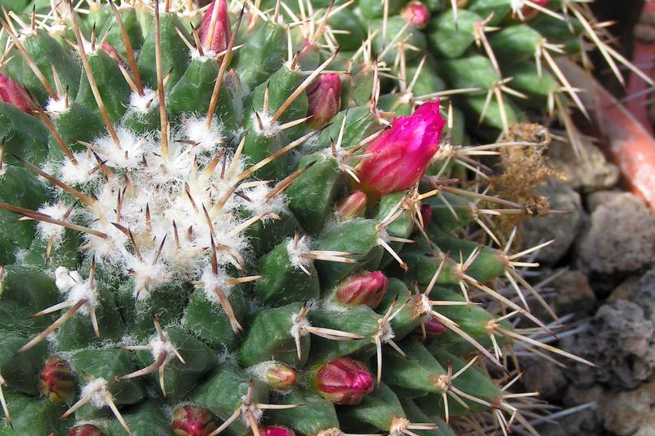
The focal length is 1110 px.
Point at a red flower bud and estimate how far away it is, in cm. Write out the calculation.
Pixel: (402, 151)
Edge pixels: (366, 192), (439, 103)
Apparent size = √((439 - 366)² + (192 - 103)²) = 115 px
Physical size ≈ 2.0 cm
Distance = focal length × physical size / apparent size = 1110 × 2.0 / 115 = 19.3 cm
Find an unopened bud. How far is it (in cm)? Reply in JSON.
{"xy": [342, 381], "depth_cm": 17.7}
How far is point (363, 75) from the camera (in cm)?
21.5
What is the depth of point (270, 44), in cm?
20.5
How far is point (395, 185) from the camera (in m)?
0.192
